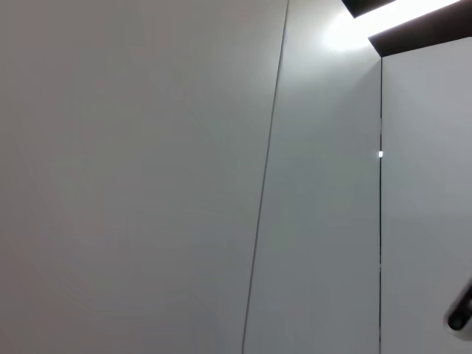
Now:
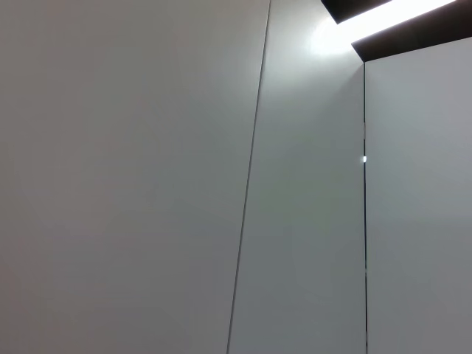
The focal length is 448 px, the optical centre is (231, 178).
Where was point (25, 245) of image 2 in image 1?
[56, 236]
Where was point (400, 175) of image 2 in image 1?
[417, 171]
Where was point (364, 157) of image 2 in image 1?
[380, 152]
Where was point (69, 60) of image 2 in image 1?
[95, 61]
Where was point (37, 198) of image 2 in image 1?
[66, 191]
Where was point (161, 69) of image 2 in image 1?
[182, 68]
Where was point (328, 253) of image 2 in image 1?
[344, 247]
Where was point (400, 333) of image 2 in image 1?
[414, 327]
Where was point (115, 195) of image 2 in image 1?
[138, 190]
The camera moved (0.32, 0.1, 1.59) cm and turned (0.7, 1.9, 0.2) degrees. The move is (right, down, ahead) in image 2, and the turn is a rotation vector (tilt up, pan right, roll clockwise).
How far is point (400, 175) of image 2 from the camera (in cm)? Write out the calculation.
Same point in image 1: (417, 171)
Lens distortion: small
Without the rotation = (417, 171) rotated by (-0.7, -1.9, -0.2) degrees = (400, 176)
Parallax in y = 176 - 175 = 1 px, too small to triangulate
Depth ≈ 91.3 cm
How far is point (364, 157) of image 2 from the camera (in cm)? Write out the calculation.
Same point in image 1: (380, 152)
Lens distortion: small
Without the rotation = (380, 152) rotated by (-0.7, -1.9, -0.2) degrees = (364, 157)
Parallax in x = 364 - 364 = 0 px, too small to triangulate
Depth ≈ 98.7 cm
